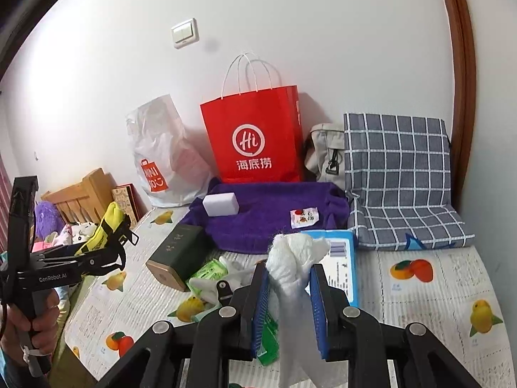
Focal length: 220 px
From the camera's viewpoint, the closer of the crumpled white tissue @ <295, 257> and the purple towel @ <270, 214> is the crumpled white tissue.
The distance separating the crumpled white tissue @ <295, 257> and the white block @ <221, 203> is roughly 428 mm.
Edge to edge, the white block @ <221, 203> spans 58 mm.
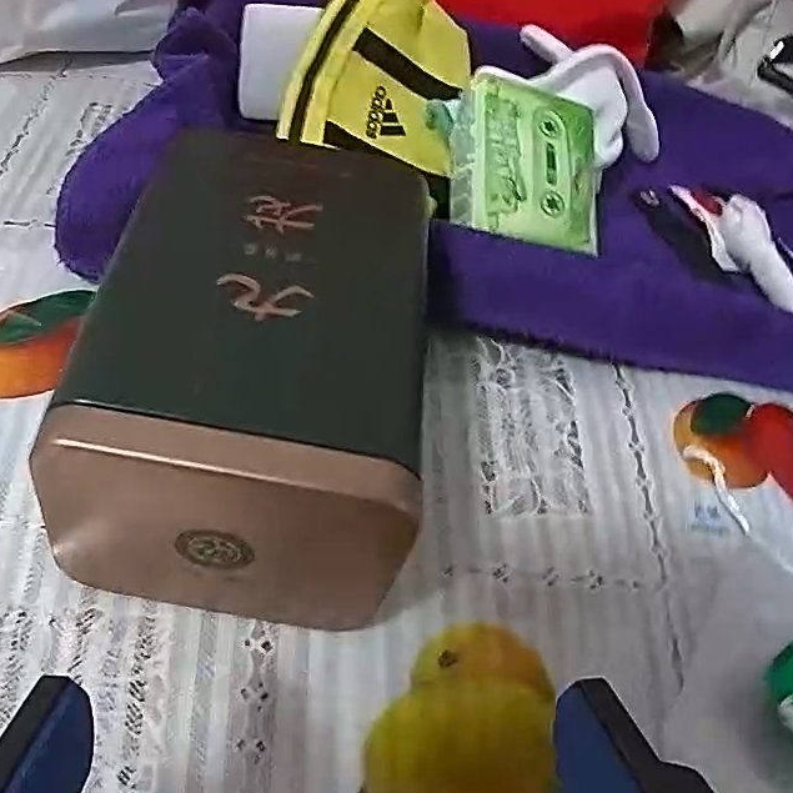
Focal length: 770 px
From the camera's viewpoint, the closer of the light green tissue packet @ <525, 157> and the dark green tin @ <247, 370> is the dark green tin.
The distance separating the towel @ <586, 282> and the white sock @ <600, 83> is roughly 127 mm.
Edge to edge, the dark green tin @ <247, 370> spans 75 mm.
